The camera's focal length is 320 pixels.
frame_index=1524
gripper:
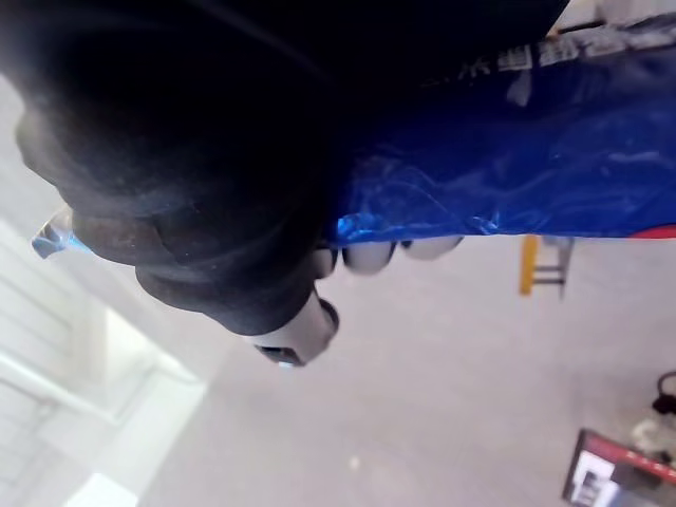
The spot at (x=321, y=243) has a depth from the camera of 8.6 centimetres.
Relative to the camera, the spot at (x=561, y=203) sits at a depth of 6.9 centimetres.
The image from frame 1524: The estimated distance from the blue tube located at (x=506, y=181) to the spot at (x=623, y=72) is 2.8 centimetres.
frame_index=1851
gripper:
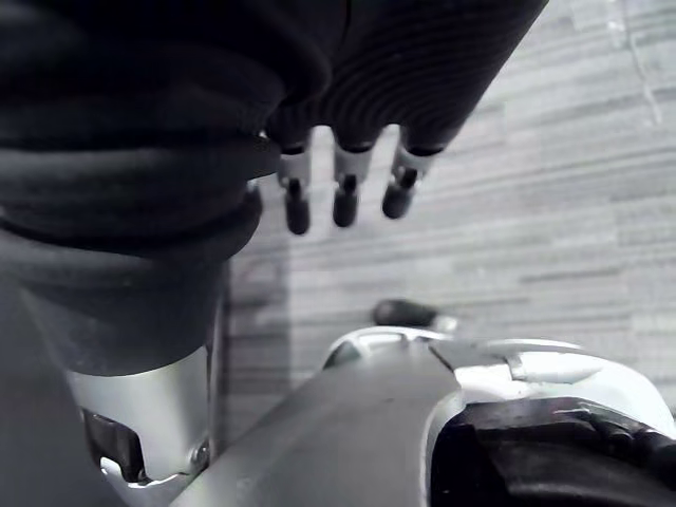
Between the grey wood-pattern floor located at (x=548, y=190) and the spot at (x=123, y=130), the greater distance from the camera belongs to the grey wood-pattern floor located at (x=548, y=190).
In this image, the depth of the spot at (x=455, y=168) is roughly 57.8 centimetres.
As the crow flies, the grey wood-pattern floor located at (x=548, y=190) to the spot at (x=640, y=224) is 13.8 centimetres.
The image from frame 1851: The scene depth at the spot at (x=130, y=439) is 7.6 centimetres.
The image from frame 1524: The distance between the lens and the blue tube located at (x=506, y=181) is 7.0 centimetres.
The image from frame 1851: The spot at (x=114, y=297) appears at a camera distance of 5.0 centimetres.
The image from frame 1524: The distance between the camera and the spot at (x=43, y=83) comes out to 4.4 centimetres.
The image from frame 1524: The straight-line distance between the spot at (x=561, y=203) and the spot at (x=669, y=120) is 2.2 centimetres.
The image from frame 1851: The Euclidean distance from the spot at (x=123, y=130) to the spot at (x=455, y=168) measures 62.0 centimetres.
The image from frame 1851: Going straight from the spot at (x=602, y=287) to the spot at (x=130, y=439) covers 63.3 centimetres.
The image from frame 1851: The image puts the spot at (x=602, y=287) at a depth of 49.7 centimetres.
